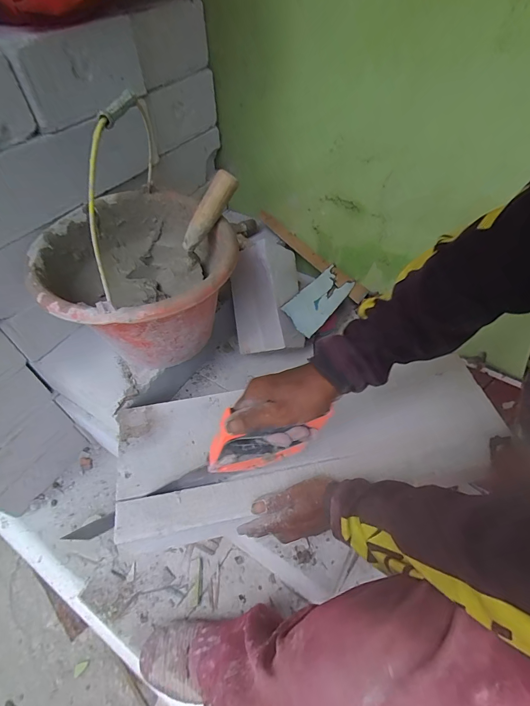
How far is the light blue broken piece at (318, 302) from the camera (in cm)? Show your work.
Edges: (302, 334), (354, 282)
Physical size: about 15.2 cm
Size in the image = sqrt((354 - 302)^2 + (334 - 282)^2) = 74 px
Focal length: about 350 px
Distance = focal length * physical size / size in the image = 350 * 15.2 / 74 = 71.9 cm
